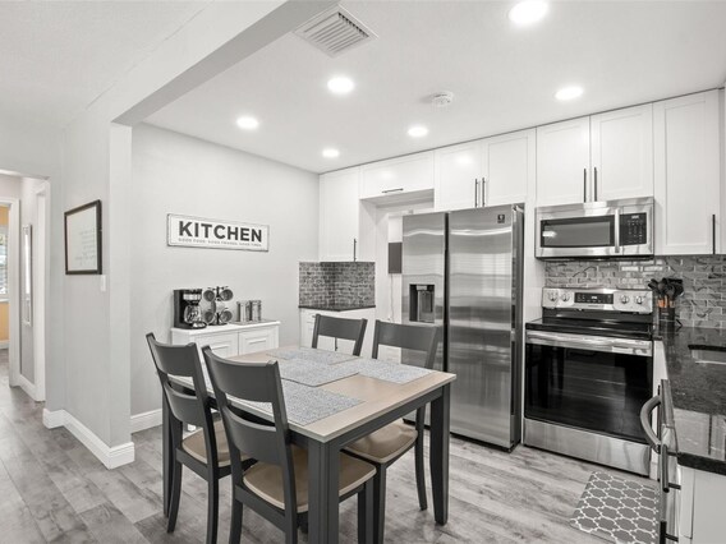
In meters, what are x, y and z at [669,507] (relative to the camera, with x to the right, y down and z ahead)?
(0.76, 0.59, 1.01)

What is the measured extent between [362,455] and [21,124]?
11.5 feet

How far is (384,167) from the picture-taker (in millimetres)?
4285

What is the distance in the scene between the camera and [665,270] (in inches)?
118

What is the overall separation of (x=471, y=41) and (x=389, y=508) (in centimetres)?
254

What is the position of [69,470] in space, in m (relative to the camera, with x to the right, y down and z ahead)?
(-1.90, 1.29, 2.58)

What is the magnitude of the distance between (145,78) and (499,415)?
3.25m

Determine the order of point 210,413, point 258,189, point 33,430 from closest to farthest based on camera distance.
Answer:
point 210,413, point 33,430, point 258,189

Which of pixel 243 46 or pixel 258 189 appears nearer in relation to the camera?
pixel 243 46

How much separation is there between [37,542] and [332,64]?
2887mm

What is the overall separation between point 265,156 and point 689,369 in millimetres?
3856

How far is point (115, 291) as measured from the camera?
2649mm

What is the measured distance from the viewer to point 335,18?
6.01 ft

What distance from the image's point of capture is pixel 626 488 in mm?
2474

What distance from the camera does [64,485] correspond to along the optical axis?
94.1 inches

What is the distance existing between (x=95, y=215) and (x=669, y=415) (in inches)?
127

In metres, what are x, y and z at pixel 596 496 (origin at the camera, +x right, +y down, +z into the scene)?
(1.37, 1.32, 2.38)

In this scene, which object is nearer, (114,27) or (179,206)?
(114,27)

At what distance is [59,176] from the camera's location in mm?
3262

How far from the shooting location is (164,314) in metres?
3.47

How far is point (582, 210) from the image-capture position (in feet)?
9.83

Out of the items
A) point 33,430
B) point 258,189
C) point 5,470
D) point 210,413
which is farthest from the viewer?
point 258,189

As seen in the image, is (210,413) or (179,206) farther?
(179,206)
